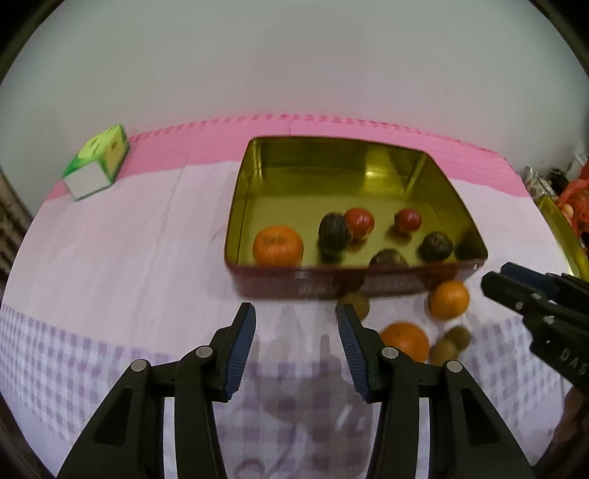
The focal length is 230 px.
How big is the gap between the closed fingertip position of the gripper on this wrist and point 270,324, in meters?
0.052

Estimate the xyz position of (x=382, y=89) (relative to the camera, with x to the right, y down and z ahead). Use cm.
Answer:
(16.8, -30.3, 32.8)

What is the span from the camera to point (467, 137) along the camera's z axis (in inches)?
14.94

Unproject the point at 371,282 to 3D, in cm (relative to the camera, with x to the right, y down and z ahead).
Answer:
(5.8, 2.5, 16.1)

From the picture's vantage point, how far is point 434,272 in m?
0.157

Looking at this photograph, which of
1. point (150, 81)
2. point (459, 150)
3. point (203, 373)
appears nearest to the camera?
point (203, 373)

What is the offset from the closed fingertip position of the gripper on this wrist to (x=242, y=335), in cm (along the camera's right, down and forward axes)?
(-2.3, 0.3, -3.8)

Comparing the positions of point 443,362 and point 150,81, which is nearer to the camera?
point 443,362

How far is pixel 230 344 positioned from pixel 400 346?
0.114 m

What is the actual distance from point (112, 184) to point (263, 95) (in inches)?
12.06

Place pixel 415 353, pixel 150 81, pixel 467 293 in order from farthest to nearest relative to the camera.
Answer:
pixel 150 81 → pixel 467 293 → pixel 415 353

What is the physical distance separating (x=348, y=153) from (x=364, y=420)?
283mm

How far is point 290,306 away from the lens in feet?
0.591

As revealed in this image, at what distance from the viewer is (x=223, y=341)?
0.083m

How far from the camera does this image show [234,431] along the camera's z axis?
12.1 cm

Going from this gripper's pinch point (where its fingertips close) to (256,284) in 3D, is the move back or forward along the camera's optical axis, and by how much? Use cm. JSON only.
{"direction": "forward", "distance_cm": 2.9}

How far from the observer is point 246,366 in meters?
0.152

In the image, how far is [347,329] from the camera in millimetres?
102

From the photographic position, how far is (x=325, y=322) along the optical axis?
0.570 feet

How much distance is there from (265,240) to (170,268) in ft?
0.334

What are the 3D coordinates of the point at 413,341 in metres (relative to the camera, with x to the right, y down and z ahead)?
(0.083, 0.065, 0.133)

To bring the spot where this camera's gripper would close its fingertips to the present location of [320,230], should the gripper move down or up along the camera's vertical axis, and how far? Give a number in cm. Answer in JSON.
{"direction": "up", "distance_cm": 5.0}

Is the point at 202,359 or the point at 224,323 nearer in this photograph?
the point at 202,359

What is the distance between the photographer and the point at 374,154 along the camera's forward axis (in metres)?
0.261

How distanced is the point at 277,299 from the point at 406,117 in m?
0.441

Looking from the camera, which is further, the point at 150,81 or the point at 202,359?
the point at 150,81

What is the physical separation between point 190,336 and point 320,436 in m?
0.128
